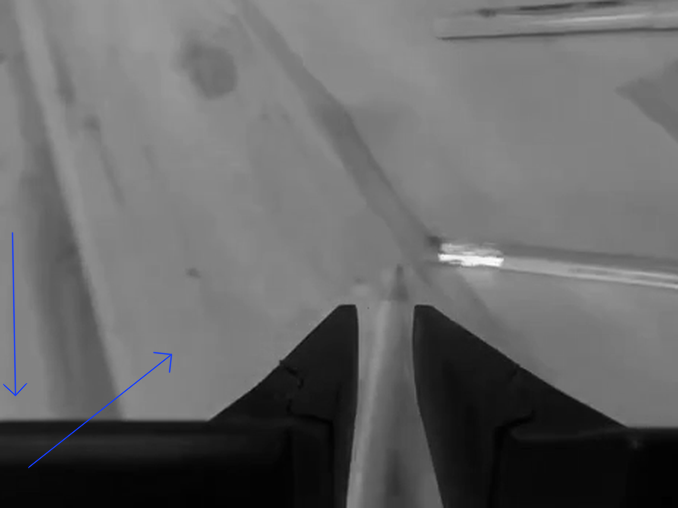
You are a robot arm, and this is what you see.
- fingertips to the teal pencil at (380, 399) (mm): 21
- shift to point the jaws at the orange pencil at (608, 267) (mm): 61 right; 7 up
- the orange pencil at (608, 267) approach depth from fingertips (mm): 22
